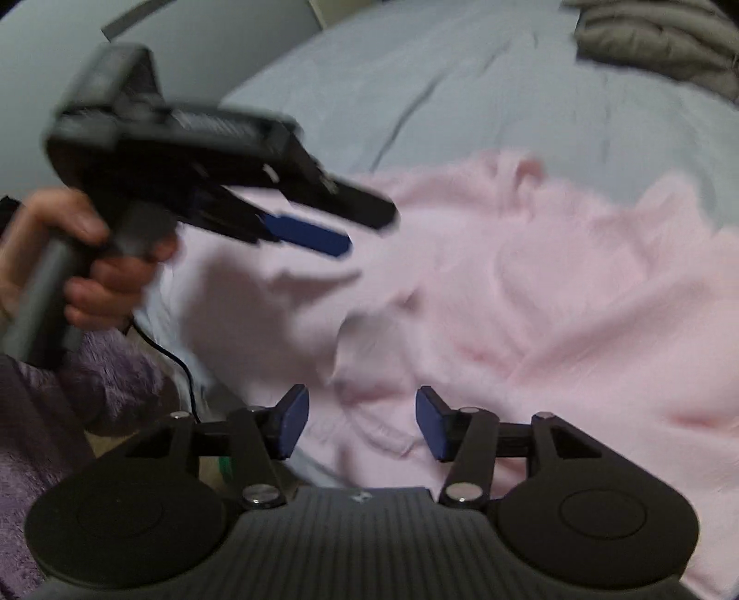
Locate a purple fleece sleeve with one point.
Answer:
(56,406)

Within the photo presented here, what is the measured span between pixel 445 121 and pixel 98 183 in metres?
0.36

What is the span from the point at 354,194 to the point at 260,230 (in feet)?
0.24

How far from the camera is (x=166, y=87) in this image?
1152 mm

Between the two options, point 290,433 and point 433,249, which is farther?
point 433,249

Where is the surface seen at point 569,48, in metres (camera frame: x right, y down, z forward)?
(0.358, -0.464, 0.392)

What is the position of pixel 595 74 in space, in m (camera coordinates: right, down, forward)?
(0.342, -0.354, 0.335)

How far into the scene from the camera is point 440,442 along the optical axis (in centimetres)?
10.0

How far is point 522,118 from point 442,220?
22.2 cm

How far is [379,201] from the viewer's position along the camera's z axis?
14.8 centimetres

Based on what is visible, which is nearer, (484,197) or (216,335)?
(484,197)

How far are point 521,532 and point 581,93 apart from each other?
1.631ft

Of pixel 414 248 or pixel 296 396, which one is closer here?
pixel 296 396

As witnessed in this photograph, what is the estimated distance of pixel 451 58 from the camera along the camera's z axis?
452 millimetres

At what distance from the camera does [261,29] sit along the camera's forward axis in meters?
1.35

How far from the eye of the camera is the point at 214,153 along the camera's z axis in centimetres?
10.5

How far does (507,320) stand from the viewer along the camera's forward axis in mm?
170

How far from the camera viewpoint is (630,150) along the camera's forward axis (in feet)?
0.82
